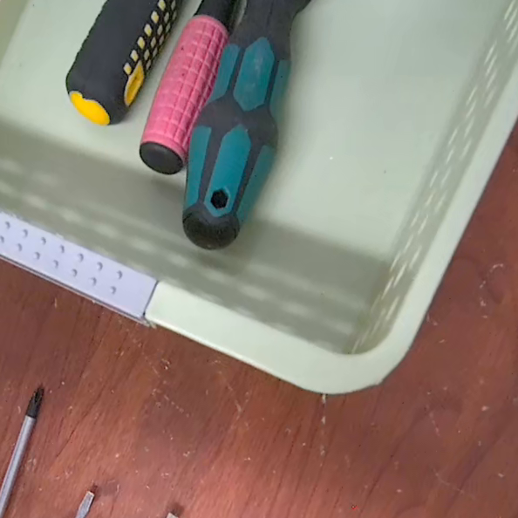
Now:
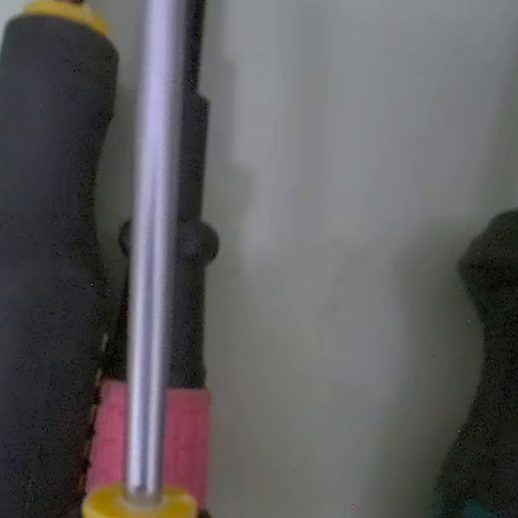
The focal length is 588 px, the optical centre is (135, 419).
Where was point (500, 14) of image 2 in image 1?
out of view
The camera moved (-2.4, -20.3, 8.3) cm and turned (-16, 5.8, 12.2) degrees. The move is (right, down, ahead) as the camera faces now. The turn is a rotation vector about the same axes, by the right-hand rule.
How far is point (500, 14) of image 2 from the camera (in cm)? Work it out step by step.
Same point in image 1: out of view, so can't triangulate
Estimated depth ≈ 8.9 cm
